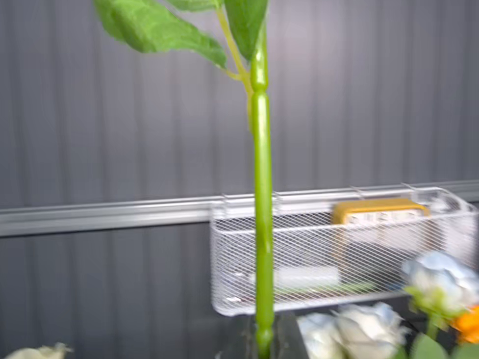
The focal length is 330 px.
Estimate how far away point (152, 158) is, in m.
0.53
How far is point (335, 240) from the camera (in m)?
0.50
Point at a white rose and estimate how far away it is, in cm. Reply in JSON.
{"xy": [372, 332], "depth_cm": 32.2}
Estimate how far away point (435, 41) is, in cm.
57.0
